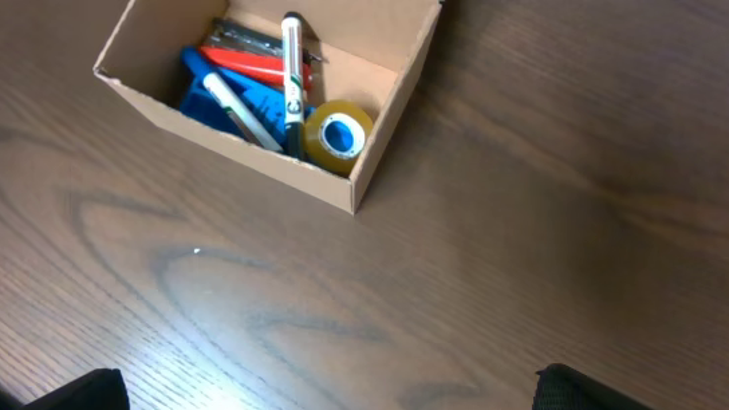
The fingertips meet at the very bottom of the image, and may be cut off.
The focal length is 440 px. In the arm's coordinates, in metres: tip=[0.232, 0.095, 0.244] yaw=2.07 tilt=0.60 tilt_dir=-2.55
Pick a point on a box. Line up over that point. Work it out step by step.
Box: at (373, 34)
Going straight down, the gripper lands at: (345, 337)
Gap right in the picture ≈ 0.022 m
Gap up in the picture ≈ 0.235 m
Picture right, in the arm's axes = (cos(yaw), sin(yaw)) = (cos(2.07), sin(2.07)) = (-0.479, 0.878)
Picture up, in the arm's axes = (-sin(yaw), cos(yaw)) = (-0.878, -0.479)
Move = gap right × picture right + gap up × picture up = 0.022 × (-0.479, 0.878) + 0.235 × (-0.878, -0.479) = (-0.217, -0.093) m
Target = tip + move = (0.232, 0.095) + (-0.217, -0.093) = (0.015, 0.002) m
Length of the move = √((-0.217)² + (-0.093)²) = 0.236 m
Lined up to begin with (within 0.02 m)? 0.236 ≥ 0.02, so no
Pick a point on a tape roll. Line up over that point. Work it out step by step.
Tape roll: at (339, 126)
Going straight down, the gripper lands at: (345, 337)
Gap right in the picture ≈ -0.004 m
Gap up in the picture ≈ 0.162 m
Picture right, in the arm's axes = (cos(yaw), sin(yaw)) = (cos(2.07), sin(2.07)) = (-0.479, 0.878)
Picture up, in the arm's axes = (-sin(yaw), cos(yaw)) = (-0.878, -0.479)
Move = gap right × picture right + gap up × picture up = -0.004 × (-0.479, 0.878) + 0.162 × (-0.878, -0.479) = (-0.140, -0.081) m
Target = tip + move = (0.232, 0.095) + (-0.140, -0.081) = (0.092, 0.014) m
Length of the move = √((-0.140)² + (-0.081)²) = 0.162 m
Lined up to begin with (within 0.02 m)? 0.162 ≥ 0.02, so no
